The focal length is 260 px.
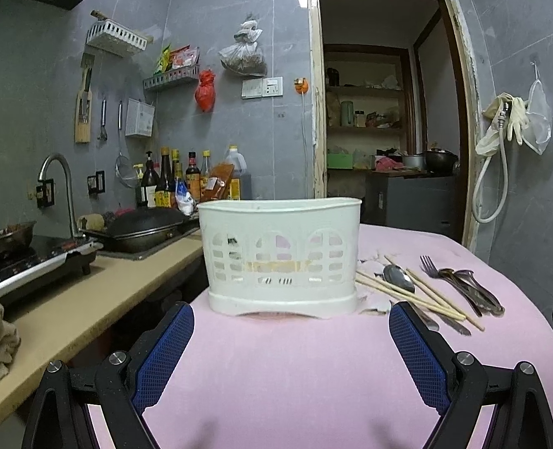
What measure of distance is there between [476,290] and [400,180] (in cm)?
111.5

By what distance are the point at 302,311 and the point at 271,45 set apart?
1.079m

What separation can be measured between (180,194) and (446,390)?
0.982 m

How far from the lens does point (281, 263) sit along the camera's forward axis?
266mm

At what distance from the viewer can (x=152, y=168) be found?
3.071 ft

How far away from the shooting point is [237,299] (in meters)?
0.286

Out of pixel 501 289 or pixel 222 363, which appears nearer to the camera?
pixel 222 363

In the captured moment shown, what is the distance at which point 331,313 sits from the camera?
27.4 cm

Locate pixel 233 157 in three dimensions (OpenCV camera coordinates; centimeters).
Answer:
(-17.0, -26.6, 97.4)

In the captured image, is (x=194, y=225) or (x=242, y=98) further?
(x=242, y=98)

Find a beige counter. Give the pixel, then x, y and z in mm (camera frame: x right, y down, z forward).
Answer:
[81,303], at (-292, 112, 281)

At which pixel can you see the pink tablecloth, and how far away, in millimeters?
(288, 390), 172 millimeters

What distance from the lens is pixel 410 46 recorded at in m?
1.670

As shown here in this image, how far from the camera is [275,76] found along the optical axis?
935 millimetres

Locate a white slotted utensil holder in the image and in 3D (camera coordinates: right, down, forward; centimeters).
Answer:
[281,257], at (0.6, 3.5, 26.4)

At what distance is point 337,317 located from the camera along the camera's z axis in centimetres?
26.9

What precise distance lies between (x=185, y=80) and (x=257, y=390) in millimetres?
1166

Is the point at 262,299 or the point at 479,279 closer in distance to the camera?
the point at 262,299

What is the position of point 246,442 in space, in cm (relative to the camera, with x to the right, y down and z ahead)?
(-2.2, 14.4, 12.2)

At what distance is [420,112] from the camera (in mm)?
1780
